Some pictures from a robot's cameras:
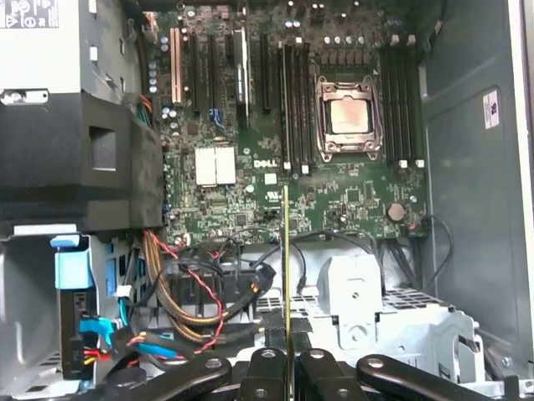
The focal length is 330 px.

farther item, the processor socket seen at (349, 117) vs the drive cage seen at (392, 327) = processor socket
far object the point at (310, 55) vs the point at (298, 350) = point at (310, 55)
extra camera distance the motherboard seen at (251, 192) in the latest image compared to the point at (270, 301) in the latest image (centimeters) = 6.6
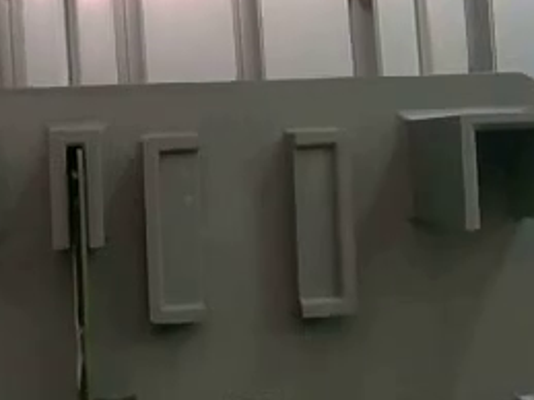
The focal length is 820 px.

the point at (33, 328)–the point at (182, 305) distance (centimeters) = 4.9
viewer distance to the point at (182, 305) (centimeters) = 25.7
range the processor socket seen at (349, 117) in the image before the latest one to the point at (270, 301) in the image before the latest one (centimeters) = 22.7
